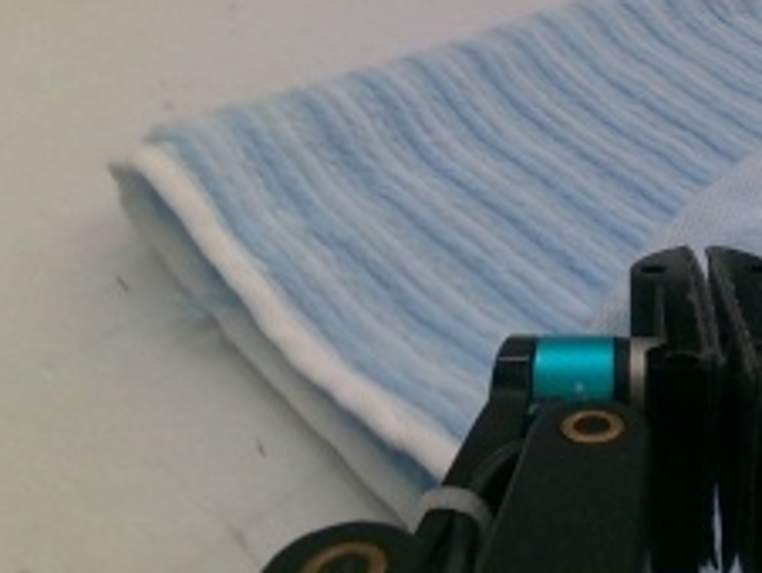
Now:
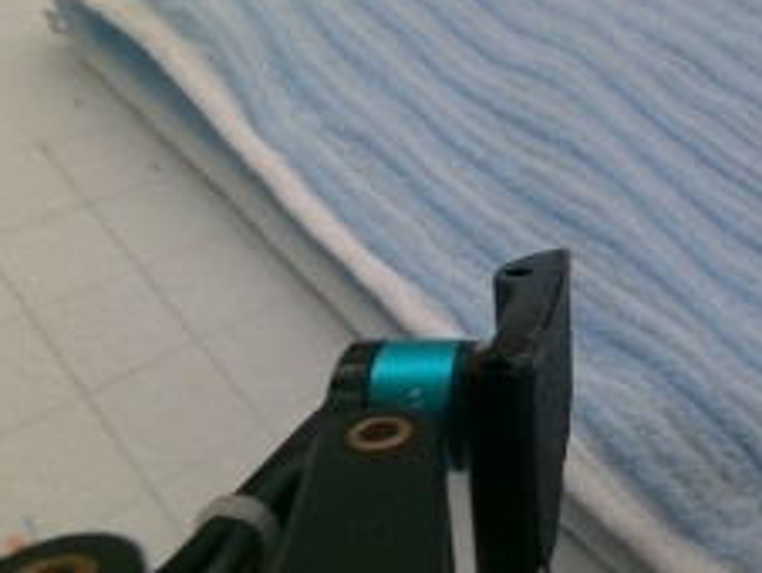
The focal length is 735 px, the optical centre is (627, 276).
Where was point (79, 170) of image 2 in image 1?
hidden
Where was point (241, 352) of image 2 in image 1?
out of view
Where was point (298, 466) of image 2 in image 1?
on the gripper
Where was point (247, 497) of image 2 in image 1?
on the gripper
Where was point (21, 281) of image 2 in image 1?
out of view
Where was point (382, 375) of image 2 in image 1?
on the gripper
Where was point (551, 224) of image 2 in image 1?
out of view
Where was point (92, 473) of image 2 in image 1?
out of view
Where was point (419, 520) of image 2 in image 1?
on the gripper
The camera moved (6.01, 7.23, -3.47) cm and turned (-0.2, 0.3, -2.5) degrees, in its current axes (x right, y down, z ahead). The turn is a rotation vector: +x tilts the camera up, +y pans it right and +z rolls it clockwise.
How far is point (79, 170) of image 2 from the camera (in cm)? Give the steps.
Same point in image 1: hidden, so can't triangulate
Estimated depth ≈ 16.4 cm
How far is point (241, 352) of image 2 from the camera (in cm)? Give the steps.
Same point in image 1: out of view, so can't triangulate
Estimated depth ≈ 14.1 cm
